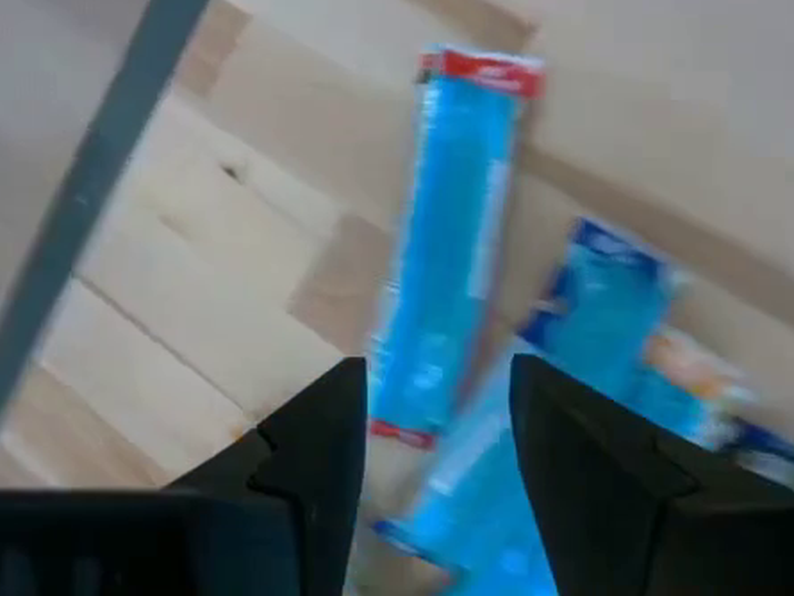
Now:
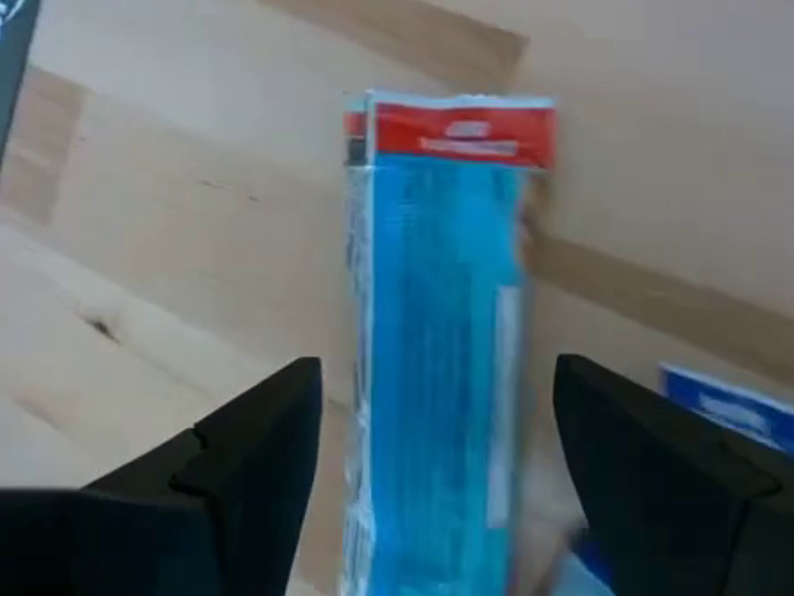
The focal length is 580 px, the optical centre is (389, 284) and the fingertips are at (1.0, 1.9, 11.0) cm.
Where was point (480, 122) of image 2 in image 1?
[499, 68]
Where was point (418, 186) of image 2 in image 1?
[459, 99]
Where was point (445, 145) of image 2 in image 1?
[477, 79]
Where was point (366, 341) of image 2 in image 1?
[412, 187]
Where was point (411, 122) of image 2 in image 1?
[460, 63]
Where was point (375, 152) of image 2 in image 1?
[440, 72]
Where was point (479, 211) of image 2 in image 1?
[491, 116]
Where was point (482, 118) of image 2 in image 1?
[500, 66]
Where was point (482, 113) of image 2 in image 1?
[501, 63]
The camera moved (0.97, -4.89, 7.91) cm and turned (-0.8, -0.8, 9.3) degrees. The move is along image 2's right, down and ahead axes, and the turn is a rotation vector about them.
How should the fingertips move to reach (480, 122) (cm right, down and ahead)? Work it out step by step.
Match in image 1: (499, 68)
Lens distortion: small
Corrected for the turn = (499, 68) rotated by (0.8, 0.8, -9.3) degrees = (471, 42)
Parallax in y = 42 − 122 = -80 px
Pixels from centre = 42 − 284 = -242 px
Depth = (focal length × move down − pixels from centre × move ahead) ÷ parallax = (580 × (-4.89) − (-242) × 7.91) ÷ (-80) = (-2836.2 − (-1914.22)) ÷ (-80) = -921.98 ÷ (-80) = 11.5 cm
Right of the camera = (x − centre x) × depth ÷ focal length = (480 − 389) × 11.5 ÷ 580 = 1.8 cm
Down from the camera = (y − centre y) × depth ÷ focal length = (122 − 284) × 11.5 ÷ 580 = -3.2 cm
Offset = (right, down, depth) − fingertips = (1.8, -3.2, 11.5) − (1.0, 1.9, 11.0) = (0.8, -5.1, 0.5) cm
Between the fingers? no
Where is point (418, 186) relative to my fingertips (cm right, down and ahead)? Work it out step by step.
Match in image 1: (459, 99)
Lens distortion: small
Corrected for the turn = (459, 99) rotated by (0.8, 0.8, -9.3) degrees = (436, 80)
Parallax in y = 80 − 186 = -106 px
Pixels from centre = 80 − 284 = -204 px
Depth = (focal length × move down − pixels from centre × move ahead) ÷ parallax = (580 × (-4.89) − (-204) × 7.91) ÷ (-106) = (-2836.2 − (-1613.64)) ÷ (-106) = -1222.56 ÷ (-106) = 11.5 cm
Right of the camera = (x − centre x) × depth ÷ focal length = (418 − 389) × 11.5 ÷ 580 = 0.6 cm
Down from the camera = (y − centre y) × depth ÷ focal length = (186 − 284) × 11.5 ÷ 580 = -1.9 cm
Offset = (right, down, depth) − fingertips = (0.6, -1.9, 11.5) − (1.0, 1.9, 11.0) = (-0.4, -3.8, 0.5) cm
Between the fingers? no
